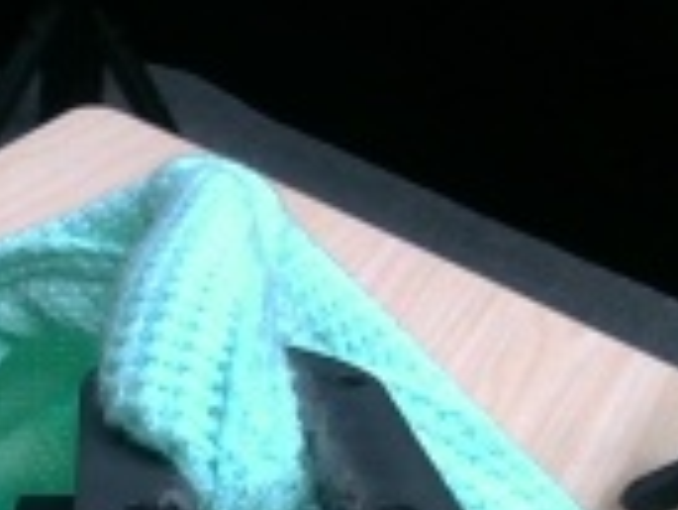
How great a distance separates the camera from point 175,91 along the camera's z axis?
2.078 metres

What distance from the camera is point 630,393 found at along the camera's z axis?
613 mm

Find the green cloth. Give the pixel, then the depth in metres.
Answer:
[210, 309], 0.095 metres

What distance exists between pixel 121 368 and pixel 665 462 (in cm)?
52.4

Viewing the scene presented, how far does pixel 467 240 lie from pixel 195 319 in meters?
1.732

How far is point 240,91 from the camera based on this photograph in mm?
1862

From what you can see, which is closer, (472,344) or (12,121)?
(472,344)

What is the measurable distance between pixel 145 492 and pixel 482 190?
159.3 centimetres

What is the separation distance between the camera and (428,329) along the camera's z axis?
621 millimetres

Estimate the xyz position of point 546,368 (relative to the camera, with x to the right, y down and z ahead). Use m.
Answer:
(0.110, 0.063, 0.613)

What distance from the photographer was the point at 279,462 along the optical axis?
0.293 ft

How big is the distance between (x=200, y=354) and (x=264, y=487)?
1.3cm

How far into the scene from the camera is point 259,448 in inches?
3.52

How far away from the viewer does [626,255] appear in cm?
155.7

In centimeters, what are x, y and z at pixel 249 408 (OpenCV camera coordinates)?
(-0.8, 1.3, 9.2)

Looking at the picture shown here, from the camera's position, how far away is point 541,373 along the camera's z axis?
0.609 metres
